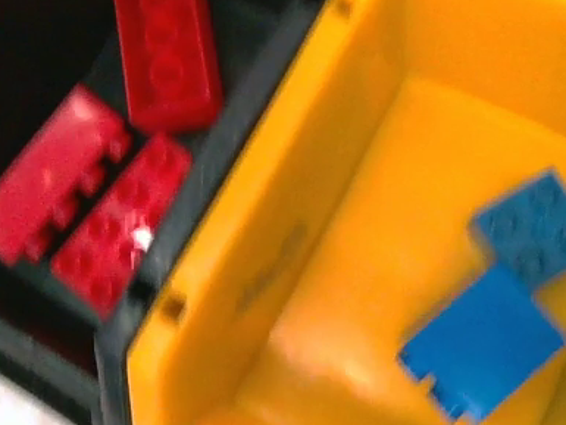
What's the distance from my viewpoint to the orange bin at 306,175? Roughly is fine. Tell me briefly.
17cm or so.
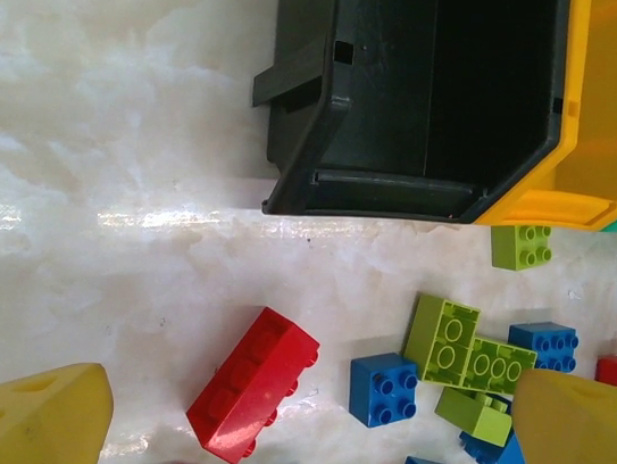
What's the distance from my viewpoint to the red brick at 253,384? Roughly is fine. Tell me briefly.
20cm or so.
